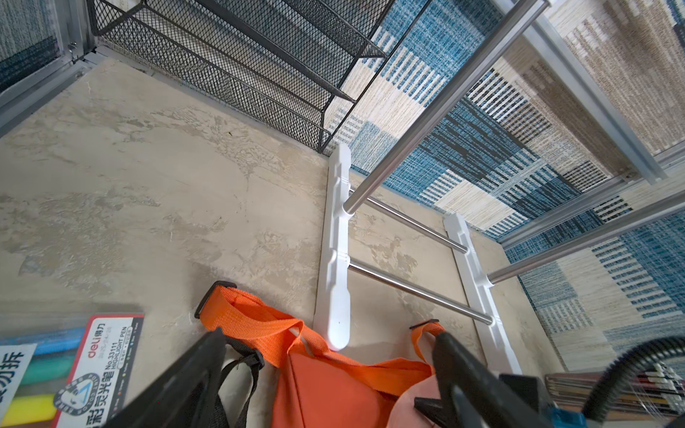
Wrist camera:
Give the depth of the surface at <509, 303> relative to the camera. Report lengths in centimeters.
69cm or so.
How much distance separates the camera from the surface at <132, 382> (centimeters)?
Depth: 20cm.
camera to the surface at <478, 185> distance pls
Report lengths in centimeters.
Close to 71cm.
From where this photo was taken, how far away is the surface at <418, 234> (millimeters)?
601mm.
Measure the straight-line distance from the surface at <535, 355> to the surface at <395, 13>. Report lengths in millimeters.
Somewhere around 763mm.
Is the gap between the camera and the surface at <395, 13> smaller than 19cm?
nope
